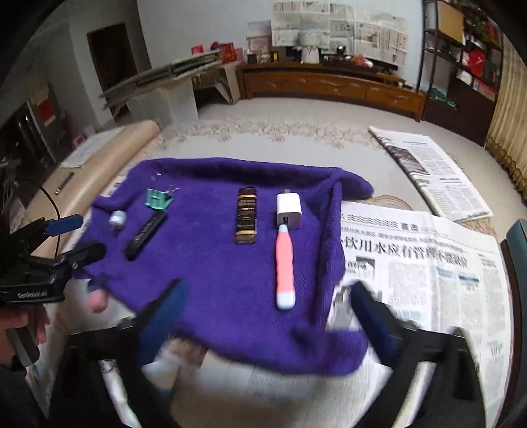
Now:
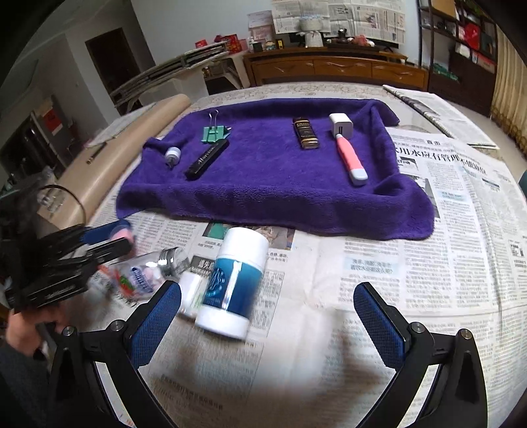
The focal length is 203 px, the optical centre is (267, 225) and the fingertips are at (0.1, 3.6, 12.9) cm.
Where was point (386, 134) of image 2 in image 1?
[336, 240]
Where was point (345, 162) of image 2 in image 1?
[275, 276]
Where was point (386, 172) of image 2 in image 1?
[320, 300]
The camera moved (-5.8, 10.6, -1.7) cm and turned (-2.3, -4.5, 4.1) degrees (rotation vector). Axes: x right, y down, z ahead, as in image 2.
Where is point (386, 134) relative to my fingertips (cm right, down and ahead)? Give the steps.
Same point in image 1: (336, 240)
Lens distortion: too large to triangulate
Depth ≈ 18.1 cm
Right of the camera ≈ 13.3 cm
Down from the camera ≈ -10.0 cm
From the fingertips = (right, down, depth) − fingertips = (13.3, -10.0, 18.1) − (0.1, 3.6, 12.9) = (13.2, -13.6, 5.2) cm
Would the fingertips close on that exact spot? no
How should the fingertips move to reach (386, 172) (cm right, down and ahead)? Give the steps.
Same point in image 1: (320, 300)
Lens distortion: too large to triangulate
Depth ≈ 16.2 cm
Right of the camera ≈ 11.2 cm
Down from the camera ≈ -4.9 cm
From the fingertips = (right, down, depth) − fingertips = (11.2, -4.9, 16.2) − (0.1, 3.6, 12.9) = (11.1, -8.5, 3.3) cm
Would the fingertips close on that exact spot? no
